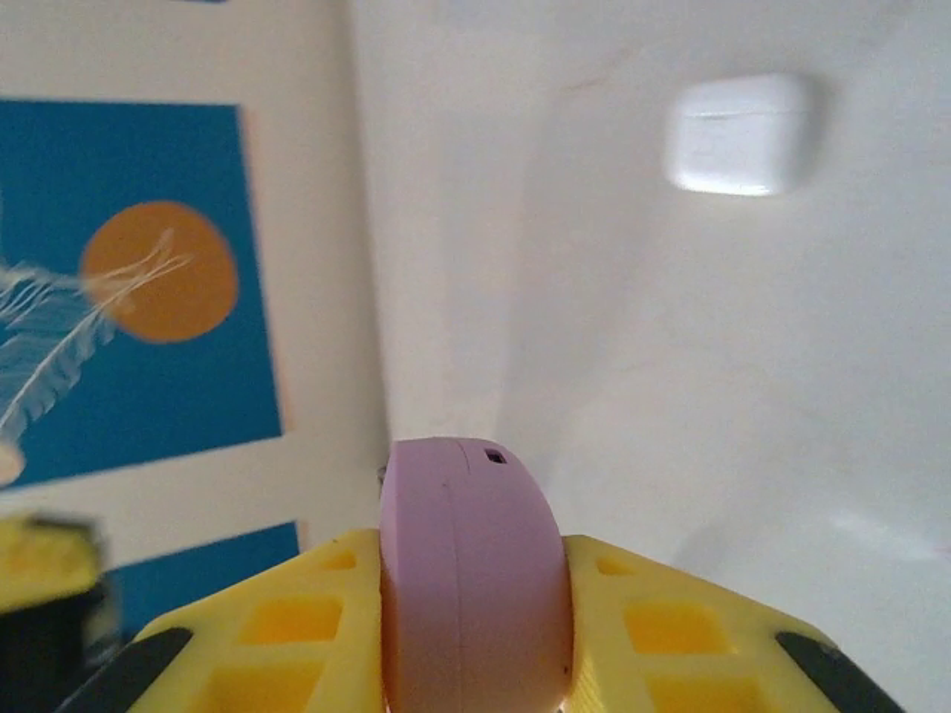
proximity winner the white case at (x=739, y=134) vs the pink charging case at (x=473, y=580)	The pink charging case
distance from the white case at (x=739, y=134) to the pink charging case at (x=473, y=580)	8.4 in
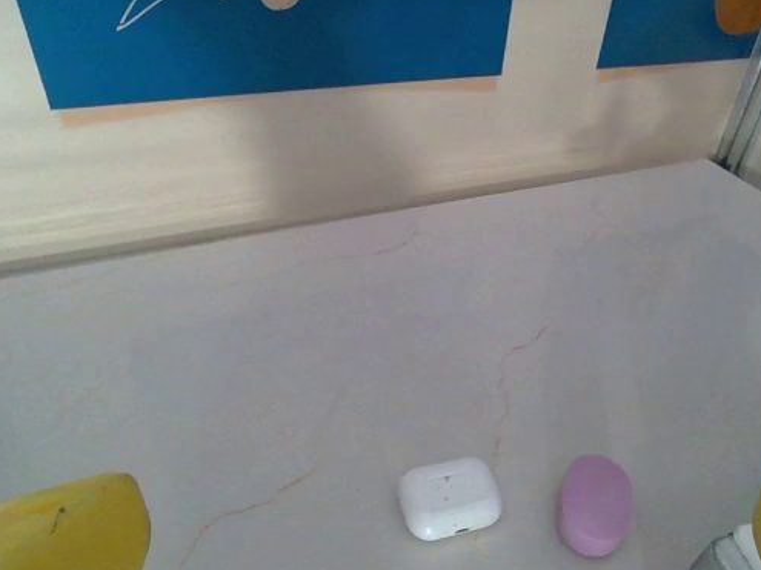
distance from the pink charging case at (x=597, y=506) to the white charging case at (x=449, y=498)	3.4 in
